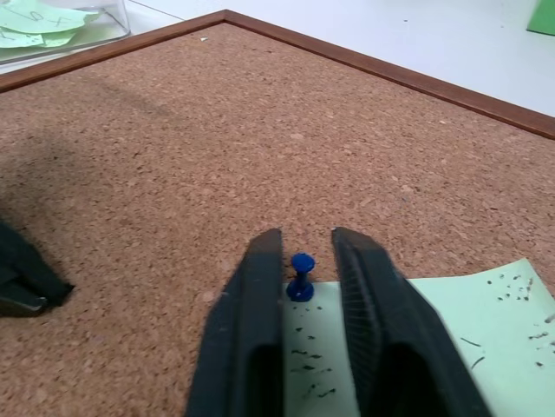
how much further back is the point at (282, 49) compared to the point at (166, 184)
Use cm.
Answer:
Close to 9 cm.
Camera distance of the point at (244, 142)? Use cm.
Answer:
Looks like 15 cm.
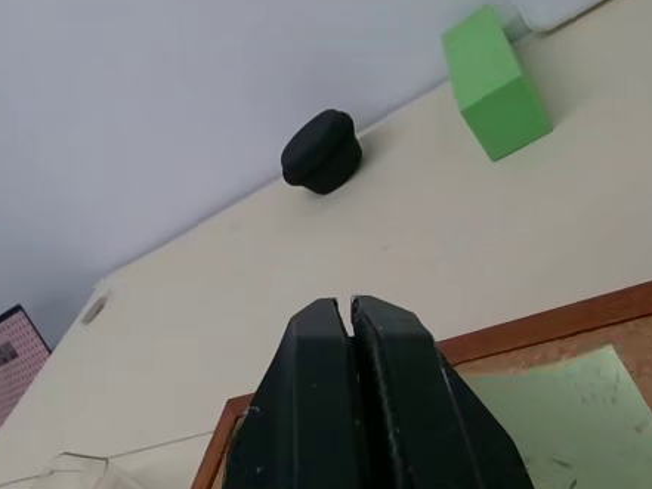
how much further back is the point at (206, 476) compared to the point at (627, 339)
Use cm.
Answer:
Close to 10 cm.
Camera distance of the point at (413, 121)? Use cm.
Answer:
Looks like 55 cm.
